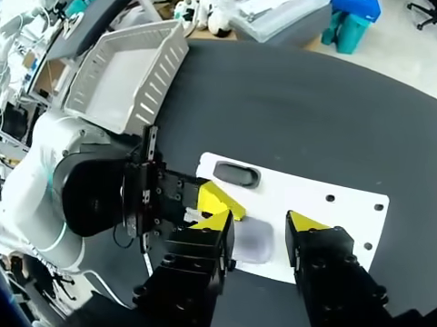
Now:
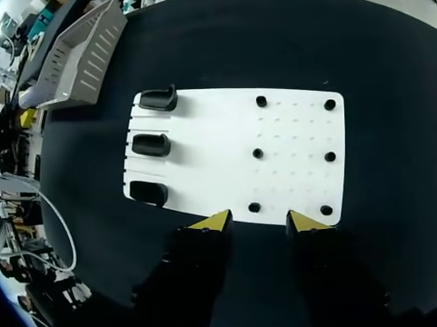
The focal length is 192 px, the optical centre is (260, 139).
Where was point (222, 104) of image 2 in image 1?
[294, 191]
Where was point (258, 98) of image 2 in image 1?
[328, 196]
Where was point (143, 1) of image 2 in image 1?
[195, 15]
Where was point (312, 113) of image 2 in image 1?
[364, 212]
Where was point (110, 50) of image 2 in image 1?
[168, 81]
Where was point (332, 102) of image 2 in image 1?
[381, 206]
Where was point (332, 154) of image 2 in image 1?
[370, 245]
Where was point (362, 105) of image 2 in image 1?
[400, 206]
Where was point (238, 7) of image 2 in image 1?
[316, 82]
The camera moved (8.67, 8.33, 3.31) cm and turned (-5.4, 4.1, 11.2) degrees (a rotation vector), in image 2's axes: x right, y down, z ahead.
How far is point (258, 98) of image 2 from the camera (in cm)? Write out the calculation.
Same point in image 1: (328, 196)
Lens distortion: too large to triangulate
Depth by eye: about 21.4 cm
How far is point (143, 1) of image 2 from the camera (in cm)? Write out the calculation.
Same point in image 1: (195, 15)
Lens distortion: too large to triangulate
Depth by eye: about 56.3 cm
